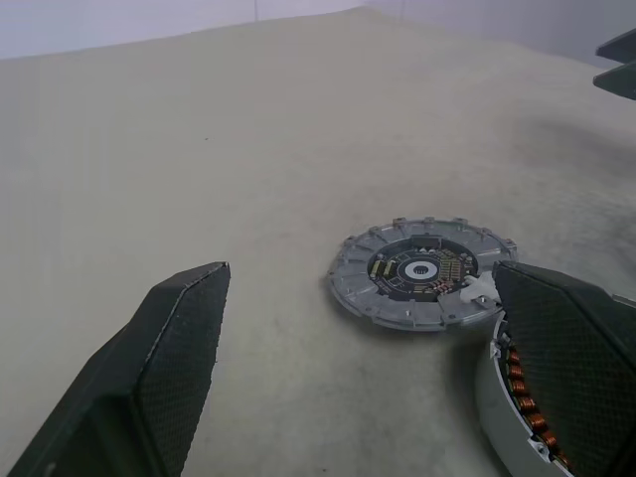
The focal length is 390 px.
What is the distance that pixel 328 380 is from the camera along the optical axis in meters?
0.151

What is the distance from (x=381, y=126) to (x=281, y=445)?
0.851 ft

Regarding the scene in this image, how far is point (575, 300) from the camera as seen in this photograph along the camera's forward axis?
70 millimetres

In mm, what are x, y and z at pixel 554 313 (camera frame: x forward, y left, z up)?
(75, -45, -14)

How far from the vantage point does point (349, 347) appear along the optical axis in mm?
163

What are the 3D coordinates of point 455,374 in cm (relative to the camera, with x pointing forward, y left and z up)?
(15.5, -5.4, -5.3)

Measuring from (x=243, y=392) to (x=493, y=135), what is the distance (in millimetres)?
282

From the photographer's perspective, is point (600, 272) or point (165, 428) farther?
point (600, 272)

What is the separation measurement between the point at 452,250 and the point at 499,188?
0.097m

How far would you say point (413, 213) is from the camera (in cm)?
23.6

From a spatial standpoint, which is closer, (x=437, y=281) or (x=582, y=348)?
(x=582, y=348)

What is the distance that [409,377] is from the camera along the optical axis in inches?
6.03

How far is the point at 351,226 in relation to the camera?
225 mm

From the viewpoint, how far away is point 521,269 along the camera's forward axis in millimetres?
91

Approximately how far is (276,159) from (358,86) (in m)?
0.166

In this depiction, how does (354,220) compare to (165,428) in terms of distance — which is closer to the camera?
(165,428)

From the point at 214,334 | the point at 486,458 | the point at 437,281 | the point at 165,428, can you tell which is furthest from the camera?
the point at 437,281

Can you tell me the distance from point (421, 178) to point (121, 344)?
0.234 metres

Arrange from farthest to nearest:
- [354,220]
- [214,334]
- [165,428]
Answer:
[354,220]
[214,334]
[165,428]

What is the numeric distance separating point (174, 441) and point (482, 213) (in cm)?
21.8

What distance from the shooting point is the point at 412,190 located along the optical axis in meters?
0.254

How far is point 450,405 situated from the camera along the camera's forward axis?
144 millimetres

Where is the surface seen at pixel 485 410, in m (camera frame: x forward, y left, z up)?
(0.135, -0.058, -0.059)
